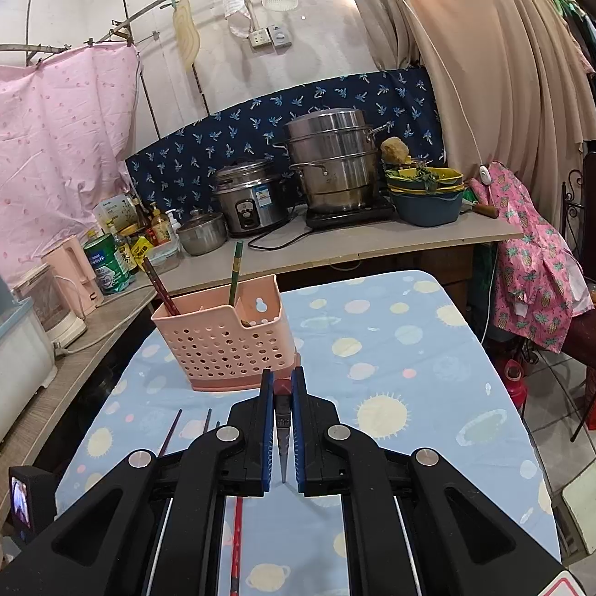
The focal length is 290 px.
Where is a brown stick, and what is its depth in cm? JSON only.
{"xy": [160, 286], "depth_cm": 41.7}
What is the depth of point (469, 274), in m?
0.770
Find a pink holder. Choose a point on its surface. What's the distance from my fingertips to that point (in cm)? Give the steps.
Where the fingertips would meet: at (286, 386), depth ≈ 12.9 cm
Pink holder: at (232, 339), depth ≈ 37.7 cm
Forward = object depth − fingertip depth = 37.7 − 12.9 = 24.8 cm
Right of the fingertips ≈ -7.1 cm
Down from the fingertips ≈ 0.6 cm
Distance = √(forward² + right² + down²) = √(24.8² + (-7.1)² + 0.6²) = 25.8 cm
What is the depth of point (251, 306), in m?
0.416
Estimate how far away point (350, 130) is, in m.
0.683
